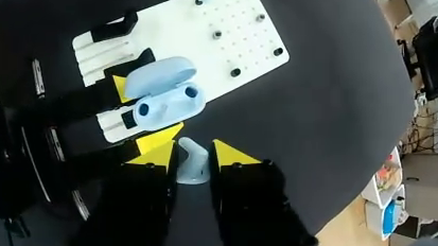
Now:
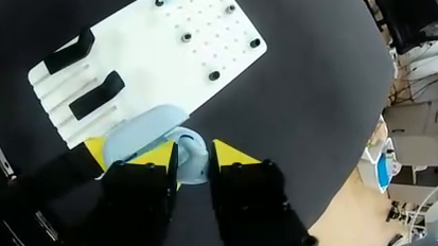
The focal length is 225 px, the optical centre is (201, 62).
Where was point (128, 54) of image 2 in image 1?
[164, 39]
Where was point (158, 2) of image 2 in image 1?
[198, 1]
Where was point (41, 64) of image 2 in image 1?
[86, 34]
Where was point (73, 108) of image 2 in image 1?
[106, 73]
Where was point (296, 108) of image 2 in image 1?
[308, 121]
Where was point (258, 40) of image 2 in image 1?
[281, 50]
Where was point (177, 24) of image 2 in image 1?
[211, 23]
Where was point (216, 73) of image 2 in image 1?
[238, 71]
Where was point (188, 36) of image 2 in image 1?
[218, 34]
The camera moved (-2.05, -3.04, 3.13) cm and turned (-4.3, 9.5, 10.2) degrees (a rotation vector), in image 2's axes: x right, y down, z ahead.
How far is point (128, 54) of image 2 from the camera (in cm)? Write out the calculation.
Match in image 1: (164, 39)
Lens distortion: small
Without the rotation = (164, 39) rotated by (4.3, -9.5, -10.2) degrees = (119, 31)
Shift in y = 31 − 54 = -23 px
Pixels from centre = 31 − 62 = -31 px
Depth = (focal length × move down − pixels from centre × move ahead) / shift = (225 × (-3.04) − (-31) × 3.13) / (-23) = (-684 − (-97.03)) / (-23) = -586.97 / (-23) = 25.5 cm
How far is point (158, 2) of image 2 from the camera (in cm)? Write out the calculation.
Match in image 1: (198, 1)
Lens distortion: small
Without the rotation = (198, 1) rotated by (4.3, -9.5, -10.2) degrees = (147, -14)
Shift in y = -14 − 2 = -16 px
Pixels from centre = -14 − 62 = -76 px
Depth = (focal length × move down − pixels from centre × move ahead) / shift = (225 × (-3.04) − (-76) × 3.13) / (-16) = (-684 − (-237.88)) / (-16) = -446.12 / (-16) = 27.9 cm
